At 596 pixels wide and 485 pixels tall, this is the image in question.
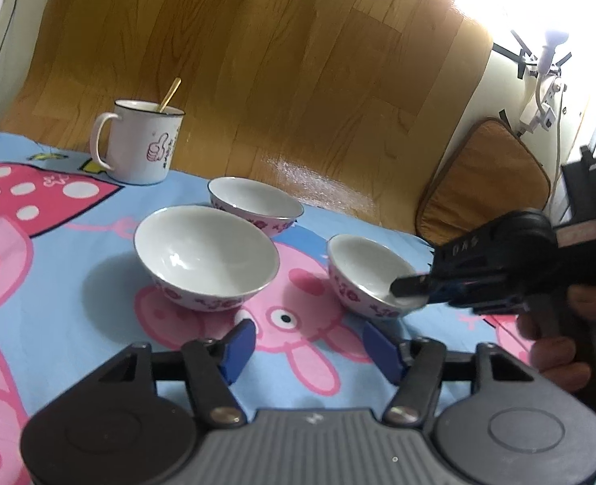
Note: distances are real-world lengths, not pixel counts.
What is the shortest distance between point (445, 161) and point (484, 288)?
40.1cm

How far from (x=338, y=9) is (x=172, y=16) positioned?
0.244m

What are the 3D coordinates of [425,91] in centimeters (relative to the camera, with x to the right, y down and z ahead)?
(21.1, -25.9, 42.9)

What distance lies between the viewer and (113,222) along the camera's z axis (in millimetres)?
222

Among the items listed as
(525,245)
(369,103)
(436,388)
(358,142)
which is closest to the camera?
(436,388)

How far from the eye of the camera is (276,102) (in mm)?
417

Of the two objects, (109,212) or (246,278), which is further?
(109,212)

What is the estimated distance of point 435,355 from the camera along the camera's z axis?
8.4 cm

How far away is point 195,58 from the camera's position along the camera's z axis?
359 mm

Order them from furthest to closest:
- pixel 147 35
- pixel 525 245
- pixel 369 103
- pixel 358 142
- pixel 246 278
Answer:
pixel 358 142
pixel 369 103
pixel 147 35
pixel 246 278
pixel 525 245

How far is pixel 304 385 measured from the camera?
6.16 inches

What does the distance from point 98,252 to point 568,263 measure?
314 millimetres

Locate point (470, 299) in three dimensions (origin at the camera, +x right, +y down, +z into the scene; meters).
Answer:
(0.131, 0.042, 0.198)

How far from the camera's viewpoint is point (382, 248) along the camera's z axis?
267 mm

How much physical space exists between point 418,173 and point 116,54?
55.8 centimetres

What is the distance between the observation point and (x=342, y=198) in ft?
1.598

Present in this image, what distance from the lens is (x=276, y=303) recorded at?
21.4cm

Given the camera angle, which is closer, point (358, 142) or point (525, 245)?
point (525, 245)

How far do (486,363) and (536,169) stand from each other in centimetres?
69.9

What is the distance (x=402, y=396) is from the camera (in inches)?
2.44

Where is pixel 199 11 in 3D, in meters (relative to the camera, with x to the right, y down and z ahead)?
(-0.146, -0.333, 0.320)

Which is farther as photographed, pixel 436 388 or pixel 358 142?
pixel 358 142

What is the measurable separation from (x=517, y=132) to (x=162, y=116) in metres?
0.659
